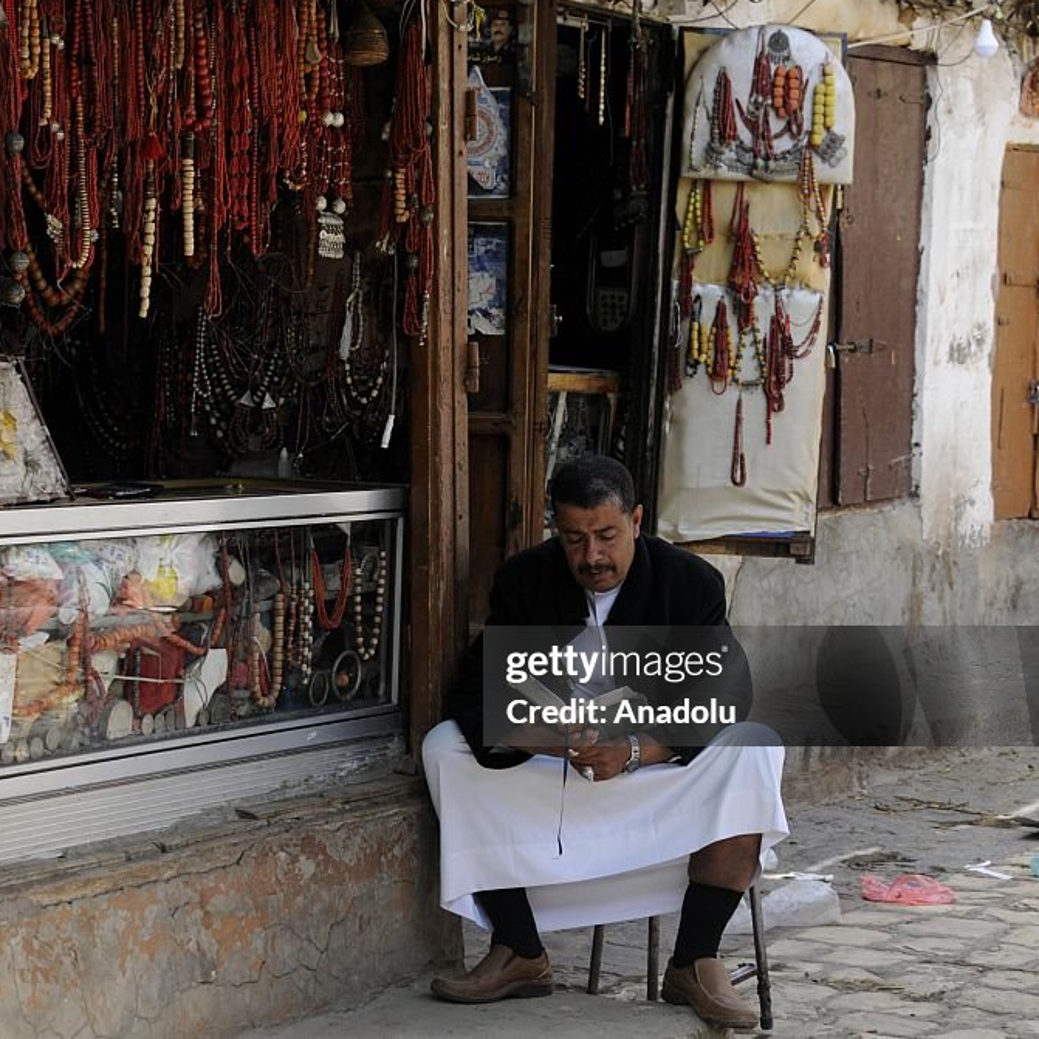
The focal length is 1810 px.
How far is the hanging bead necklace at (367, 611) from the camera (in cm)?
511.3
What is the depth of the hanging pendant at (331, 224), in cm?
505.1
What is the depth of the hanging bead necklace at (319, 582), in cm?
502.0
